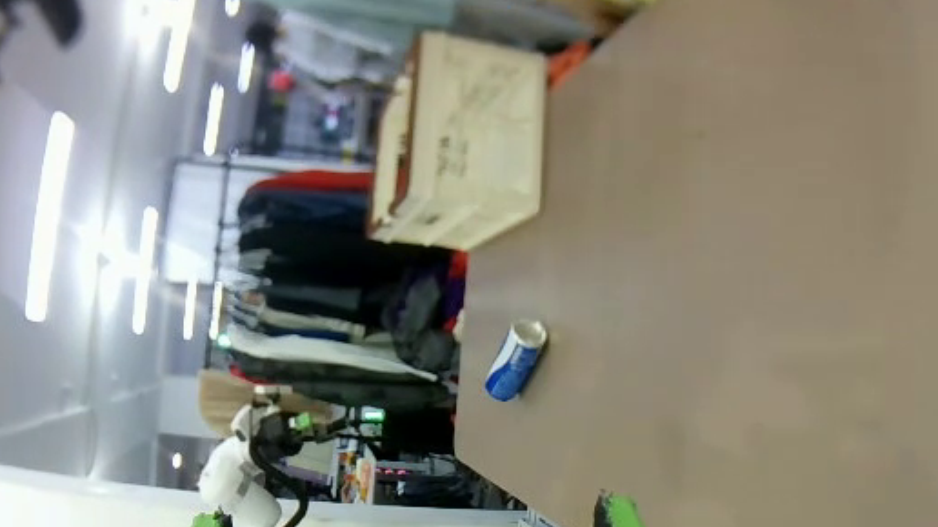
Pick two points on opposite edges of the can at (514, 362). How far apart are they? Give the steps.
True size ≈ 11.7 cm
Edges: (496, 399), (535, 323)
Size in pixels = √((535 − 496)² + (399 − 323)²) = 85 px
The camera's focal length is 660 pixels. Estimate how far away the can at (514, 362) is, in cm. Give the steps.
Distance from the camera = focal length × true size ÷ size in pixels = 660 × 11.7 ÷ 85 = 90.8 cm
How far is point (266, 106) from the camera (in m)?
4.190
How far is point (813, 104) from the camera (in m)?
0.386
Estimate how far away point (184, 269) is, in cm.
402.9
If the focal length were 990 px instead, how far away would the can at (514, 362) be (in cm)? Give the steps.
Distance from the camera = focal length × true size ÷ size in pixels = 990 × 11.7 ÷ 85 = 136.3 cm
